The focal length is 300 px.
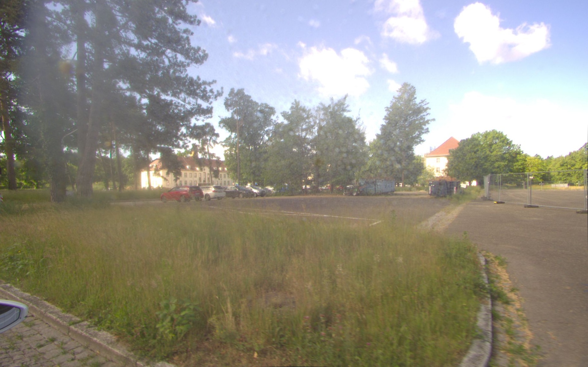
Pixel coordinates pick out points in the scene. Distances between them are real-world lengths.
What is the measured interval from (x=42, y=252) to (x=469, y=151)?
263 ft

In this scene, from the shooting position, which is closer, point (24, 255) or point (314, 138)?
point (24, 255)

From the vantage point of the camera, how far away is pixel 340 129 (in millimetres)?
31579

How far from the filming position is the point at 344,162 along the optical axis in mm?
30568

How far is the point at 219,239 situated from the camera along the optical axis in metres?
6.08

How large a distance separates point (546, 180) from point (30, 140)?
2017 inches

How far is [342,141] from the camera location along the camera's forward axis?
100ft

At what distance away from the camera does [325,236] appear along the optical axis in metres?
5.37

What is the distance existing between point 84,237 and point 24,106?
69.8ft

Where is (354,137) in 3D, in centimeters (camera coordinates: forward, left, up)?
(3474, -695, 575)

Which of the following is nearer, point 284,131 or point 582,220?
point 582,220

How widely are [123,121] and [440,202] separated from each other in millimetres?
24113

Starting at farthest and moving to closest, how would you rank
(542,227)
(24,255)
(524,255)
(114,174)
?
(114,174)
(542,227)
(524,255)
(24,255)

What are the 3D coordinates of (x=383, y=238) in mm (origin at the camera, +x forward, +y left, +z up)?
(5666, -1679, -888)

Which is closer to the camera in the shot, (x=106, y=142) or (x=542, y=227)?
(x=542, y=227)

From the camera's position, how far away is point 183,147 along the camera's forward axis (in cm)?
2210

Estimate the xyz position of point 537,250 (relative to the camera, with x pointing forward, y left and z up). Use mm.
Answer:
(6742, -5456, -1329)

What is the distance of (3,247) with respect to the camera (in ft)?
19.7

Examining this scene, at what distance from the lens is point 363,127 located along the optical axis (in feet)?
109

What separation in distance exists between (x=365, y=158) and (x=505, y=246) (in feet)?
79.7

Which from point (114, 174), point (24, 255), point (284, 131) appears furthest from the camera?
point (114, 174)

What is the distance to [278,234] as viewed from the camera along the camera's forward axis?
5.78m

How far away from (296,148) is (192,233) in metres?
32.4
